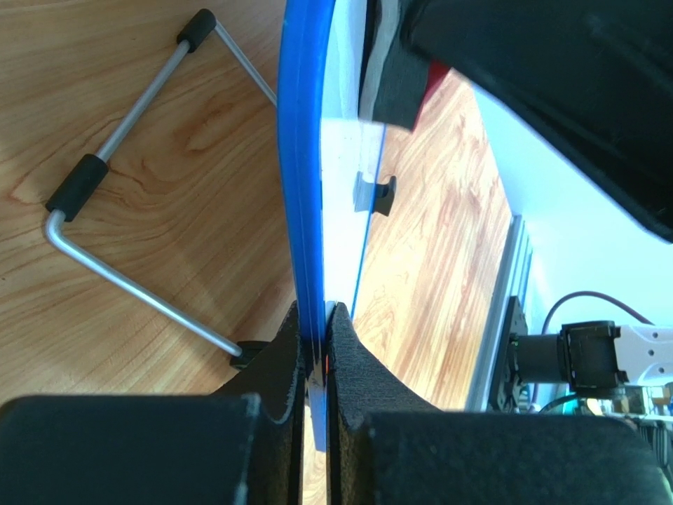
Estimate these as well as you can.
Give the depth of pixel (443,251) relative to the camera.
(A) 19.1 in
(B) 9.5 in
(A) 19.1 in
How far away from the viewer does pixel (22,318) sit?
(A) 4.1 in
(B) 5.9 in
(B) 5.9 in
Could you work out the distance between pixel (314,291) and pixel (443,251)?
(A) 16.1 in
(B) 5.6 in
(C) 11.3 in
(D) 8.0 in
(A) 16.1 in
